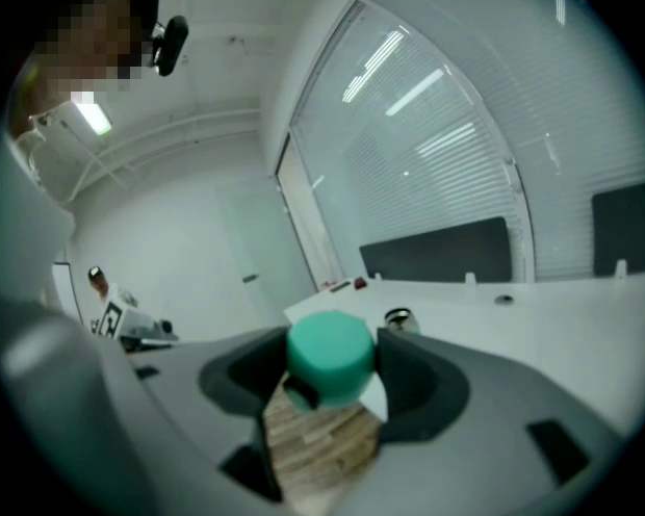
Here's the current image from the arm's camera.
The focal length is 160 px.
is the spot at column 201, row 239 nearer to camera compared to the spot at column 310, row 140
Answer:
No.
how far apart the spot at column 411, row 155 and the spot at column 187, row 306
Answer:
About 2.87 meters.
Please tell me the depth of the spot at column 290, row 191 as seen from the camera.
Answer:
About 2.50 meters.
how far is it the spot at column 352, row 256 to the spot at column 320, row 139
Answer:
About 0.96 meters.
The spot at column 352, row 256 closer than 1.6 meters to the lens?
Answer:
Yes.
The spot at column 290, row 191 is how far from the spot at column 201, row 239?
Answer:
About 1.59 meters.
